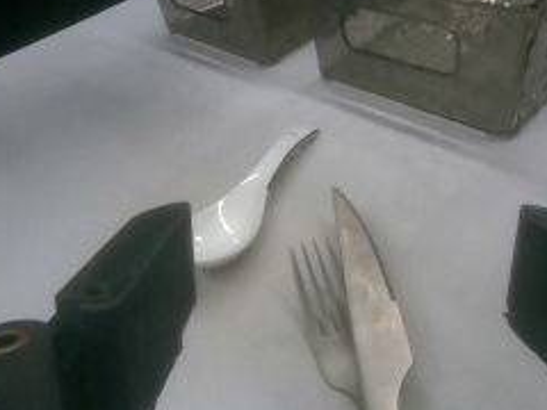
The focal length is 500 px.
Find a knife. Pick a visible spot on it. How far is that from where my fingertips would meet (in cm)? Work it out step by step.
Where the fingertips would meet: at (346, 229), depth ≈ 11.2 cm
Knife: at (384, 351), depth ≈ 18.1 cm
Forward = object depth − fingertip depth = 18.1 − 11.2 = 6.9 cm
Right of the fingertips ≈ 1.9 cm
Down from the fingertips ≈ 4.9 cm
Straight-line distance = √(forward² + right² + down²) = √(6.9² + 1.9² + 4.9²) = 8.7 cm
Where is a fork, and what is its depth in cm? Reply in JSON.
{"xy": [320, 292], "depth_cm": 22.5}
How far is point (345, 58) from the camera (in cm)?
33.1
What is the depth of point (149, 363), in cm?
7.7
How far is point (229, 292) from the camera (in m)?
0.23
